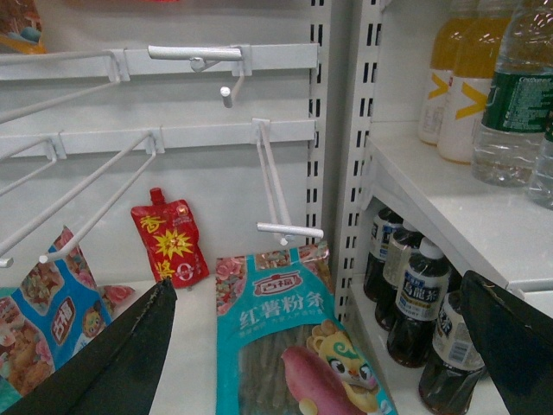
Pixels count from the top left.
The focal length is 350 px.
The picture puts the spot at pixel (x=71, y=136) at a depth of 17.9 in.
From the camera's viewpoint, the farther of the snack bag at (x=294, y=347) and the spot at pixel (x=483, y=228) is the snack bag at (x=294, y=347).
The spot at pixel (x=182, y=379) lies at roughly 17.6 in from the camera.
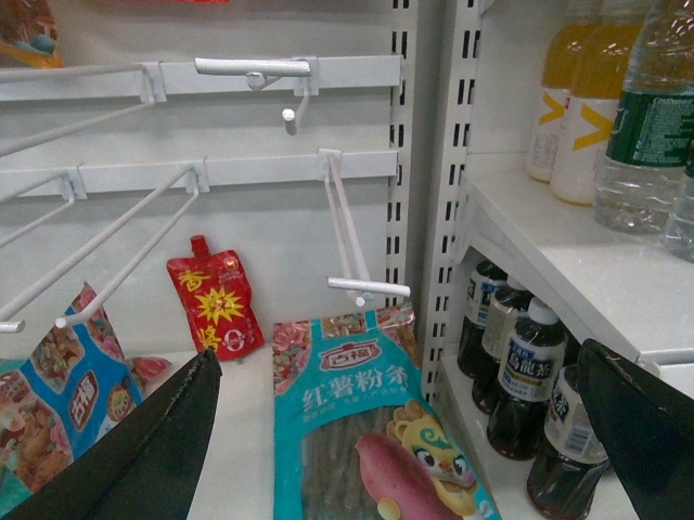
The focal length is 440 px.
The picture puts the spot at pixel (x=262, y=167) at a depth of 18.9 in.
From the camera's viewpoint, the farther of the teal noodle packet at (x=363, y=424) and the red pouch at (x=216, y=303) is the red pouch.
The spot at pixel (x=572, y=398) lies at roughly 15.1 in from the camera.
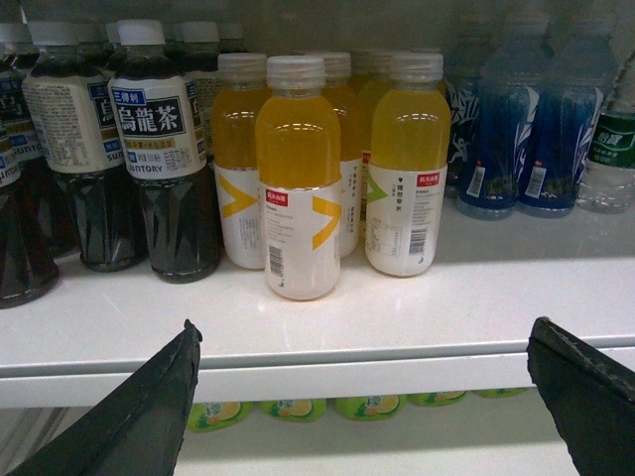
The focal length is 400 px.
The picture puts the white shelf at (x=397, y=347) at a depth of 11.4 in.
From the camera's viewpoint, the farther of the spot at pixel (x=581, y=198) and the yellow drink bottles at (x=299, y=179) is the spot at pixel (x=581, y=198).
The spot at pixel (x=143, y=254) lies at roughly 15.0 in from the camera.
